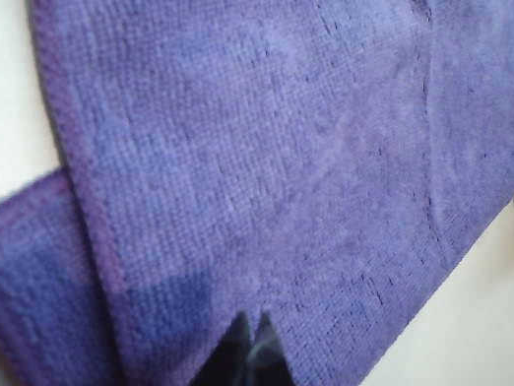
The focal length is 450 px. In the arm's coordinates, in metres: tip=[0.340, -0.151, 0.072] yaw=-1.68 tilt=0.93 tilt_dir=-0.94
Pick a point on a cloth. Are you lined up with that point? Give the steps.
Cloth: pixel (294, 105)
Where the gripper would land if lowered straight down: (177, 300)
Offset right in the picture ≈ 0.039 m
Offset up in the picture ≈ 0.057 m
Picture right, in the arm's axes = (cos(yaw), sin(yaw)) = (cos(-1.68), sin(-1.68)) = (-0.109, -0.994)
Picture up, in the arm's axes = (-sin(yaw), cos(yaw)) = (0.994, -0.109)
Move = offset right * picture right + offset up * picture up = 0.039 * (-0.109, -0.994) + 0.057 * (0.994, -0.109) = (0.052, -0.045) m
New position = tip + move = (0.340, -0.151) + (0.052, -0.045) = (0.392, -0.196) m
Length of the move = sqrt(0.052^2 + (-0.045)^2) = 0.069 m
Lined up (within 0.02 m)? 0.069 >= 0.02, so no
